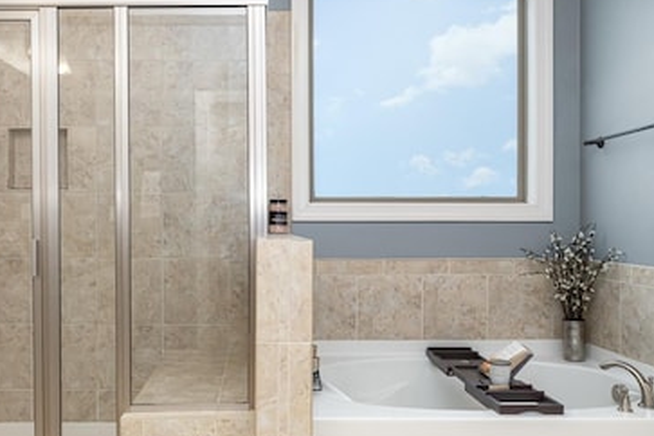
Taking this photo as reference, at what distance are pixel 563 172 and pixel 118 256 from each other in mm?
2184

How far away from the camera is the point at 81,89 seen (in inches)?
79.8

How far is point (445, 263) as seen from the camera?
10.0ft

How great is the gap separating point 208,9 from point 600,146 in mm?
1894

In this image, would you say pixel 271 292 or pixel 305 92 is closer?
pixel 271 292

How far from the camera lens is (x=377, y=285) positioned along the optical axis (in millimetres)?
3015

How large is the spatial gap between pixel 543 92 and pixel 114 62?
6.79 feet

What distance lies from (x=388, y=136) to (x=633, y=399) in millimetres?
1550

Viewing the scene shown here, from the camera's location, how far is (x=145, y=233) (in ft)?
6.75

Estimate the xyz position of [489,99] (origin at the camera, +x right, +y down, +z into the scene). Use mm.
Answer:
(808, -597, 3207)

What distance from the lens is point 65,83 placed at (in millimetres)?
2023

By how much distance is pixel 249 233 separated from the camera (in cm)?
209

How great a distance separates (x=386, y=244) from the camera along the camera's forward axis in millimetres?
3040

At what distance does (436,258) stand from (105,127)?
172cm

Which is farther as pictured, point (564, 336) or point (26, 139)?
point (564, 336)

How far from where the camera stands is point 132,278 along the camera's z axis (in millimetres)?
2042

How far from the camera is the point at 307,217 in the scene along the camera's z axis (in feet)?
9.79

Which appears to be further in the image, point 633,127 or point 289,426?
point 633,127

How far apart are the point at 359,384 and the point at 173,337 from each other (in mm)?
1091

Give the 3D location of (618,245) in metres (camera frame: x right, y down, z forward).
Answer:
(1.26, 0.12, 2.84)

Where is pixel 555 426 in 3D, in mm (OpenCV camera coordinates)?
(766, 705, 2179)
